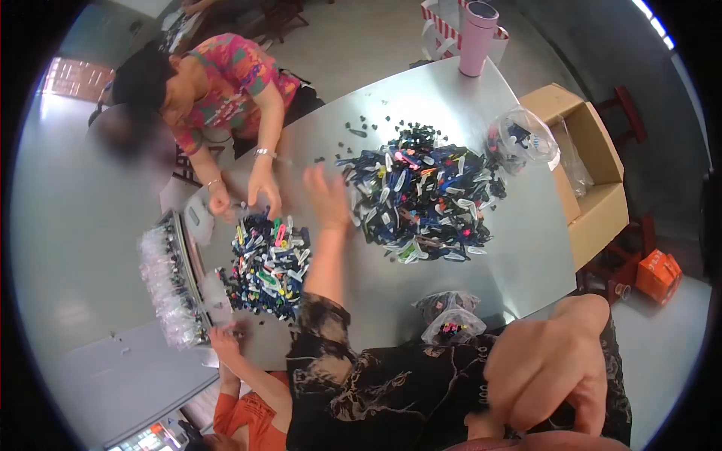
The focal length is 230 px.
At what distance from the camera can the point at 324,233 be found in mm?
461

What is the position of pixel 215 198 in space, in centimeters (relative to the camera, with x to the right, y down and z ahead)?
(-41.0, -8.0, 52.6)

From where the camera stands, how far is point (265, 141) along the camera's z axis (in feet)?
1.79

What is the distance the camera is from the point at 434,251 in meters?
0.49

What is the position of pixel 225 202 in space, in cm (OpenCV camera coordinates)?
(-36.6, -6.7, 51.9)

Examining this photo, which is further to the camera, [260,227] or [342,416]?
[260,227]

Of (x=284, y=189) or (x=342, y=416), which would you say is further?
(x=284, y=189)

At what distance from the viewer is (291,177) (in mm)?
612

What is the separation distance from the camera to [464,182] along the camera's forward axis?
0.46 metres

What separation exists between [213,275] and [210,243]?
115 millimetres

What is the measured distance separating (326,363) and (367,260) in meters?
0.35

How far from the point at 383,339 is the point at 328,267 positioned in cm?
28.4

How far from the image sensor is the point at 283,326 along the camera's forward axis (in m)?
0.63

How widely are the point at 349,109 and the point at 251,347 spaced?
2.548 ft

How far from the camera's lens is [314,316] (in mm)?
371

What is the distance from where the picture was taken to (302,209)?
0.61m

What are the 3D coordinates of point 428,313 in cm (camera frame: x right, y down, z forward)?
(13.4, 18.3, 46.1)

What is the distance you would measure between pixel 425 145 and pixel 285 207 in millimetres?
411

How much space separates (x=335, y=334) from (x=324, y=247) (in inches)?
6.72

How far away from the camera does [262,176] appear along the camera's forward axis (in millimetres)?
515
